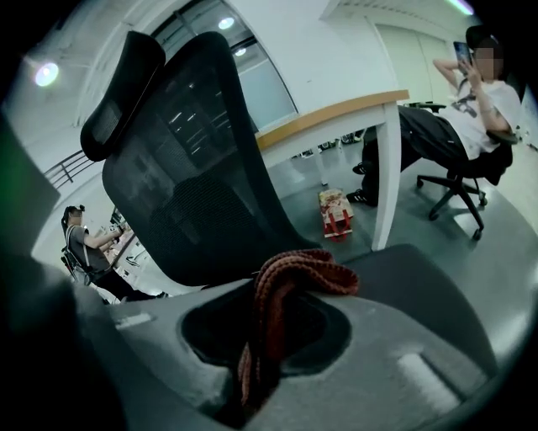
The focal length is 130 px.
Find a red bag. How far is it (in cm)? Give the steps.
Pixel: (336, 211)
Endpoints: (321, 215), (352, 209)
Size in the image = sqrt((352 - 321)^2 + (215 - 209)^2) = 32 px
True size: about 20.6 cm
Distance from the camera = focal length * true size / size in the image = 130 * 20.6 / 32 = 83.7 cm
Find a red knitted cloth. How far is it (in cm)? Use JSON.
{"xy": [290, 279], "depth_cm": 7.9}
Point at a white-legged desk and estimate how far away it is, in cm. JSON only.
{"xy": [382, 161], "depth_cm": 29.5}
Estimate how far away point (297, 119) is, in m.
0.190
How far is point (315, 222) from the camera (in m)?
0.987
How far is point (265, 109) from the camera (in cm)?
205.0
